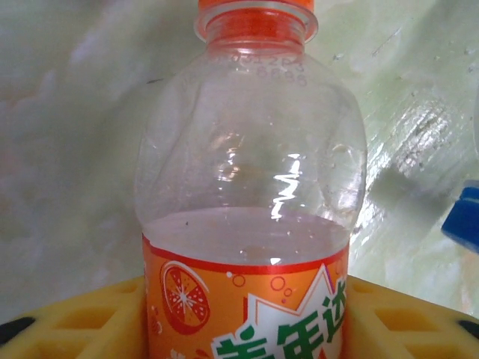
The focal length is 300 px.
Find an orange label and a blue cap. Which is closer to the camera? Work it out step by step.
Orange label: pixel (217, 310), depth ≈ 5.8 cm
Blue cap: pixel (461, 224), depth ≈ 9.0 cm
Comparison: 5.8 < 9.0
Answer: orange label
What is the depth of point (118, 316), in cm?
6.5
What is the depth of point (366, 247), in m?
0.128
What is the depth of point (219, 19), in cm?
8.3
